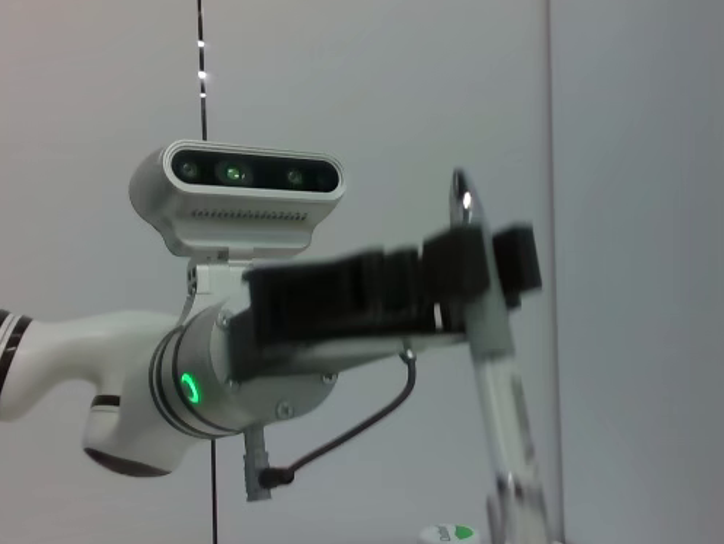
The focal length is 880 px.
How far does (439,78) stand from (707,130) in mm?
298

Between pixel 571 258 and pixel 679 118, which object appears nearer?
pixel 679 118

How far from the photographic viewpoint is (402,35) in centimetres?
90.8

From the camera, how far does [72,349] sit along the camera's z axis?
0.470 metres

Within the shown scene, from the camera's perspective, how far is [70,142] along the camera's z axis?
0.827m

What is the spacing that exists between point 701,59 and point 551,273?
29.7cm

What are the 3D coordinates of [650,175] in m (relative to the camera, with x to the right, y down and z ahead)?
(0.259, -0.086, 0.789)

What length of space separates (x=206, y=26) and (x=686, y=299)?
0.512 metres

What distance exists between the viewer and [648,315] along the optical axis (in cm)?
79.7

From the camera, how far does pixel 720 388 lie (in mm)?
712

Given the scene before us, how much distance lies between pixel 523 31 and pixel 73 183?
0.484 m

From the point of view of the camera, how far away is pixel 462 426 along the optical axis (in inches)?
36.68

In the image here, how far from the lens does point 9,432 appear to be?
0.812m

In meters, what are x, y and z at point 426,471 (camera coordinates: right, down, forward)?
(0.067, 0.210, 0.924)

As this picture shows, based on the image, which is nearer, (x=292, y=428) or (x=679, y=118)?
(x=679, y=118)

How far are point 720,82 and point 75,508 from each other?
0.677m

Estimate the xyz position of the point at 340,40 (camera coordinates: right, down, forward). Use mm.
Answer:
(-22, -233, 892)

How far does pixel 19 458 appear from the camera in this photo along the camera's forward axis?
81.5 centimetres

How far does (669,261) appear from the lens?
0.768m

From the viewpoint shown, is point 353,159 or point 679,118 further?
point 353,159

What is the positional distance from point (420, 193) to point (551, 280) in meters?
0.174
